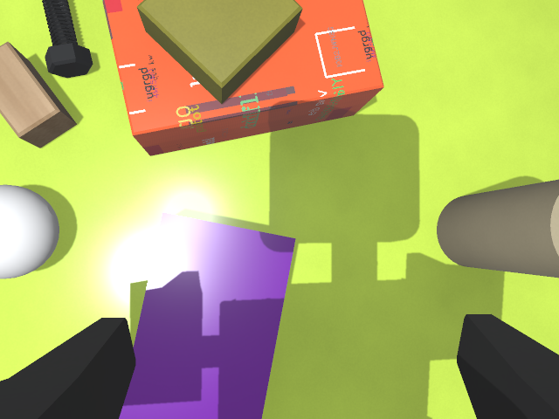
**Question:** The block at <208, 322>: nearer than 10 centimetres to the end effector's fingertips?
[A] No [B] Yes
**Answer:** [B]

**Question:** Check whether the block at <30, 100> lies right of the TCP.
[A] Yes [B] No
**Answer:** [B]

**Question:** Relative move from jaws to the bolt?
[A] right 9 centimetres, up 5 centimetres and forward 11 centimetres [B] right 9 centimetres, down 5 centimetres and forward 11 centimetres [C] left 9 centimetres, up 5 centimetres and forward 11 centimetres [D] left 9 centimetres, down 5 centimetres and forward 11 centimetres
**Answer:** [C]

**Question:** Hand frame: the block at <220, 36>'s up/down offset from the tool axis?
[A] up 6 centimetres [B] down 6 centimetres
**Answer:** [A]

**Question:** aligned with the surface at <154, 264> within 3 centimetres?
[A] Yes [B] No
**Answer:** [B]

